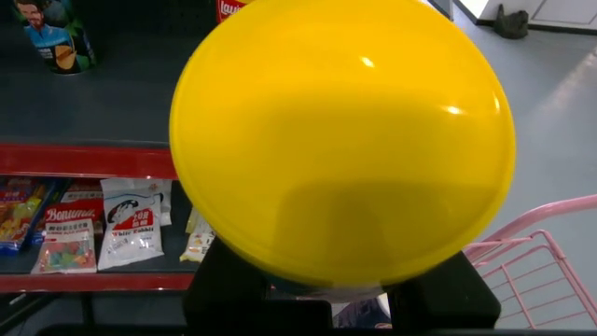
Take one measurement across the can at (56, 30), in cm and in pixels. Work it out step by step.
Real size ~ 6.4 cm
Edge pixels: (33, 43), (78, 19)
Size in the image = sqrt((78 - 33)**2 + (43 - 19)**2) = 51 px
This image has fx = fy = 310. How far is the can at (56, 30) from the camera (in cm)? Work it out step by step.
Depth = focal length * real size / size in the image = 310 * 6.4 / 51 = 38.9 cm
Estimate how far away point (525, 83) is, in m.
2.347
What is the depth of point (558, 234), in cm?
142.7
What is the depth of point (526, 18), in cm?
291.7
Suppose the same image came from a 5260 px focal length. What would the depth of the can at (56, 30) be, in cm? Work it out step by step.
Depth = focal length * real size / size in the image = 5260 * 6.4 / 51 = 660.1 cm
